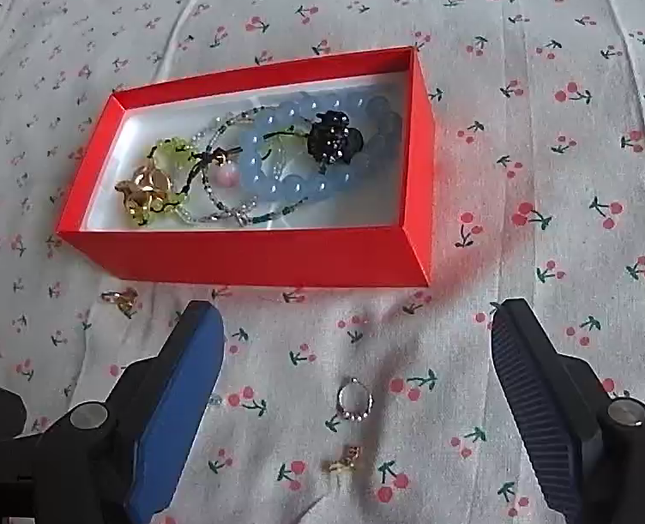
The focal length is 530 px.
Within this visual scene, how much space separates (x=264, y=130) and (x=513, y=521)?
0.20 metres

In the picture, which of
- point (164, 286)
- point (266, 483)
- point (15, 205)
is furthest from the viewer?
point (15, 205)

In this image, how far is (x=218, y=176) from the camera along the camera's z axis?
0.24 meters

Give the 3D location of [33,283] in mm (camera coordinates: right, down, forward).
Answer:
(-188, 20, 308)

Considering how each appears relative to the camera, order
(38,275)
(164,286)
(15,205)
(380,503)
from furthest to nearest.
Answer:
(15,205) > (38,275) > (164,286) > (380,503)

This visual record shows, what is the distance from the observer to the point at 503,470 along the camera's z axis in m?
0.19

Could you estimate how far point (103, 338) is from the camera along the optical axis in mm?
280

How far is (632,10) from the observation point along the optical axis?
0.24m

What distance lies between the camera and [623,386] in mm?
182

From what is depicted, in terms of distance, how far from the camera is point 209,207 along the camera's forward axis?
0.800 feet

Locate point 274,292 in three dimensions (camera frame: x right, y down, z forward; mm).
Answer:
(-23, 15, 257)

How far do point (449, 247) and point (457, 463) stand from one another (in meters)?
0.10

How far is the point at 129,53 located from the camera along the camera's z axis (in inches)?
14.53

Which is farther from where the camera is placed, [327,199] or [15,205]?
[15,205]

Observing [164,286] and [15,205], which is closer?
[164,286]

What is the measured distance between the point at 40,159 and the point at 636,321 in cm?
39.2

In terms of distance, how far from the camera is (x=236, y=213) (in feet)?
0.77

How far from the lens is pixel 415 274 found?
0.22 m

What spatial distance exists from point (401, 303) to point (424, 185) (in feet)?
0.17

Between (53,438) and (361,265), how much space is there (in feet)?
0.52

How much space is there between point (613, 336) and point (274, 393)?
151 millimetres

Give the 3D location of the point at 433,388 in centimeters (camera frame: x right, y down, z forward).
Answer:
(4.5, 5.3, 21.1)

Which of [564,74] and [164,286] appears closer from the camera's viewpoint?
[564,74]
